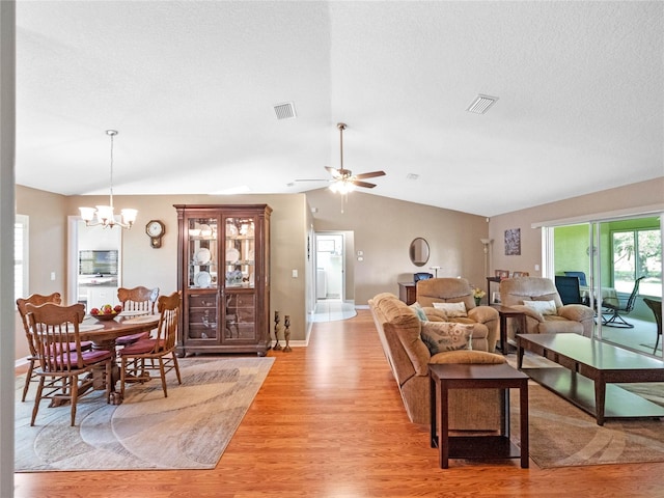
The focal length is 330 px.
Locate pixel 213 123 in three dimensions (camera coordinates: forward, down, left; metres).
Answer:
(3.45, -1.29, 1.22)

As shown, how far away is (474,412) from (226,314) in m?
3.39

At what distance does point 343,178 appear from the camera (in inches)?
161

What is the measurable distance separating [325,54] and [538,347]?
3321mm

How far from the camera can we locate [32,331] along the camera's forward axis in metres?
2.82

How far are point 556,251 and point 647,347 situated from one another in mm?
2198

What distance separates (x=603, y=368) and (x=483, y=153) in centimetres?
291

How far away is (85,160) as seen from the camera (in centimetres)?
392

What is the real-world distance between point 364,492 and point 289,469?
510mm

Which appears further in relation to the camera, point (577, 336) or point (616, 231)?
point (616, 231)

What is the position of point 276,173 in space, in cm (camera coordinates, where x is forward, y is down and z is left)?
(582, -131, 96)

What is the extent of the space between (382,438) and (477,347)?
2.09m

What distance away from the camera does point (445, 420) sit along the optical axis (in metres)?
2.14

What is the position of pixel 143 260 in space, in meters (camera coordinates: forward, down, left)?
(5.30, 0.19, 2.98)

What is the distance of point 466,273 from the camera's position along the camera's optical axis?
8664 mm

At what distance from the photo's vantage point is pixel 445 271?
8.68 metres

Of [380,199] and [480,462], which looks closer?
[480,462]

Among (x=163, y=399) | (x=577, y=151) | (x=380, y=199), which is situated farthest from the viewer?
(x=380, y=199)

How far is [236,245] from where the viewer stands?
4.79 m

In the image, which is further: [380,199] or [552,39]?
[380,199]

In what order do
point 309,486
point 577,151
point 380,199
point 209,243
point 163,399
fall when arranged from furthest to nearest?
point 380,199, point 209,243, point 577,151, point 163,399, point 309,486

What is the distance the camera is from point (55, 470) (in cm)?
219

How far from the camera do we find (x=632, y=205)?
4.42 metres
